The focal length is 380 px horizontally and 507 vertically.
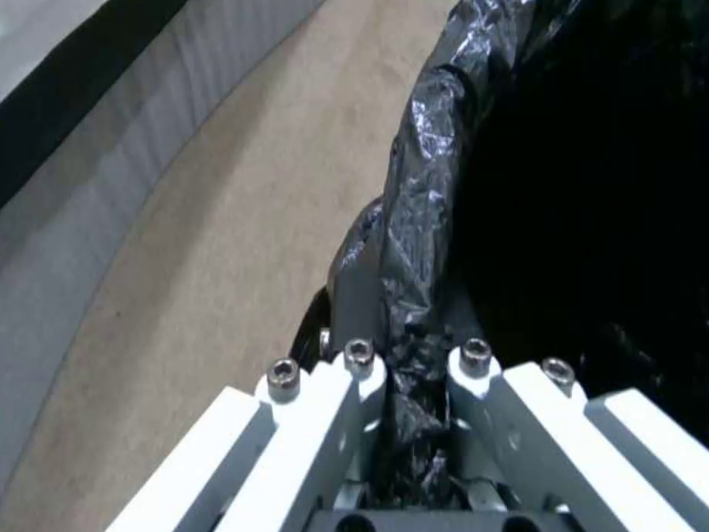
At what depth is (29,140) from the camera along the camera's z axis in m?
0.324

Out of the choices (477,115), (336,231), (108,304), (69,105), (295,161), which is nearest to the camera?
(477,115)

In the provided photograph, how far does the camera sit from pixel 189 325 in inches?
19.46

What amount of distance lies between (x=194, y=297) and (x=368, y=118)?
1.327ft

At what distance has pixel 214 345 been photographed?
0.483 m

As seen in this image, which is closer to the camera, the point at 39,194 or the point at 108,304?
the point at 39,194

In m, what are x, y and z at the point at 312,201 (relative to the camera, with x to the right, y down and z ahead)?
(-0.068, -0.078, 0.617)

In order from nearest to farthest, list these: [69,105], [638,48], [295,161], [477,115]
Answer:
[477,115] < [638,48] < [69,105] < [295,161]

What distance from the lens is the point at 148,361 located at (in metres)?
0.460

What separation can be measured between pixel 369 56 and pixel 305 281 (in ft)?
1.545

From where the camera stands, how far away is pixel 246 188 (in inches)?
24.57

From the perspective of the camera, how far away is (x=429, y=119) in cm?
12.1

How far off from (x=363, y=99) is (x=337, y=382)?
715mm

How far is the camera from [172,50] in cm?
57.1

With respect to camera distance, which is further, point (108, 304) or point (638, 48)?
point (108, 304)

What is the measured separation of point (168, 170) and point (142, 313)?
21.7 cm

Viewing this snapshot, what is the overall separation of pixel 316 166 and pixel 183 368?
33.0 centimetres

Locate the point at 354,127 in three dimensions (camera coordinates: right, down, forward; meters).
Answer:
(0.001, -0.196, 0.710)

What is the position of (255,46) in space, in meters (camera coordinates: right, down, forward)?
(-0.199, -0.331, 0.756)

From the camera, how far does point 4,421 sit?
0.368m

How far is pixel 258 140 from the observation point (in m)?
0.683

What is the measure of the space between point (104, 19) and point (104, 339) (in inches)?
10.78

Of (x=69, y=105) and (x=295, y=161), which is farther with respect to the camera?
(x=295, y=161)
